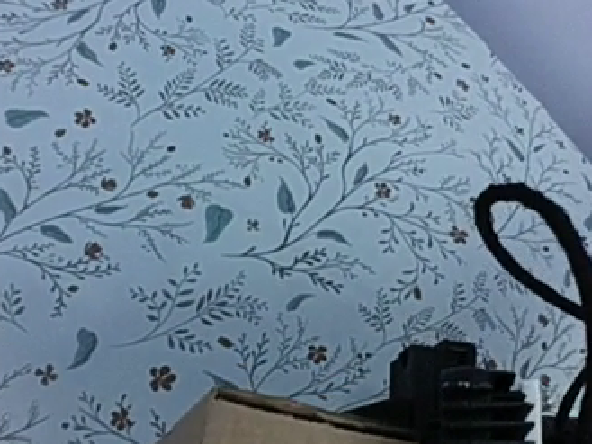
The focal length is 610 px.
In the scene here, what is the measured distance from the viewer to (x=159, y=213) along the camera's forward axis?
0.411 metres

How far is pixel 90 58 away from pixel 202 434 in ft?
1.282

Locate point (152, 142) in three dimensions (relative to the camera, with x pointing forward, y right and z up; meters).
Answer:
(0.440, -0.106, 0.058)

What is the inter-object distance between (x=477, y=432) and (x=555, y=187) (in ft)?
1.690

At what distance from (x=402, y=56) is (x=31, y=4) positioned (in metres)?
0.369

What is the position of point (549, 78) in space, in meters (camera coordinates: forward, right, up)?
(0.721, 0.323, 0.182)

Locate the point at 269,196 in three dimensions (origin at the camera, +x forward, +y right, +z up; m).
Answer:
(0.454, -0.020, 0.019)

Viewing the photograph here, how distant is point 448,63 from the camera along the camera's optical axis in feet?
2.121

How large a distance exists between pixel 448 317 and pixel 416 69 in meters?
0.282

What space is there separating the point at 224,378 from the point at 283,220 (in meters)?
0.132

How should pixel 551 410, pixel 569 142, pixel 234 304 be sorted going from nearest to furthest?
pixel 234 304 < pixel 551 410 < pixel 569 142

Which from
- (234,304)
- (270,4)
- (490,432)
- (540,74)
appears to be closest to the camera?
(490,432)

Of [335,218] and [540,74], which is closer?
[335,218]

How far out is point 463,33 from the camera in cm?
70.0

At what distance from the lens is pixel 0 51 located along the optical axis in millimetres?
432

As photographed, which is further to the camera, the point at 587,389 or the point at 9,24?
the point at 9,24

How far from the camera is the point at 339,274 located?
0.439 meters

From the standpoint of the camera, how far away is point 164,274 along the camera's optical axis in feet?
1.275

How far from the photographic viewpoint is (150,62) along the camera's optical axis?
0.483 metres

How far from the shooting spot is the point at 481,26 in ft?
2.530

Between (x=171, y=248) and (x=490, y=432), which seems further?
(x=171, y=248)

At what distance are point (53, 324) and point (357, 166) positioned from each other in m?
0.276

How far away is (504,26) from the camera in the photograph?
0.742 m
